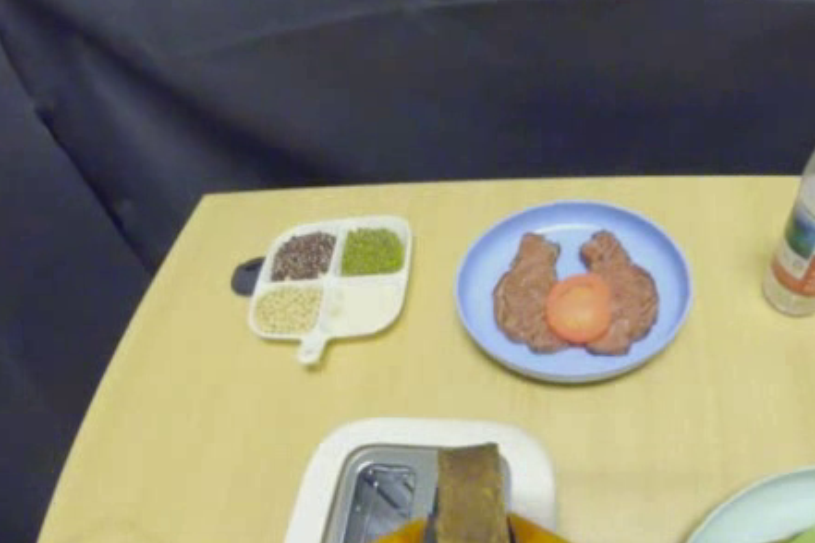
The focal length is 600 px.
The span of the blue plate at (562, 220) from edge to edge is 21 cm.
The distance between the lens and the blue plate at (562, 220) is 58 cm.
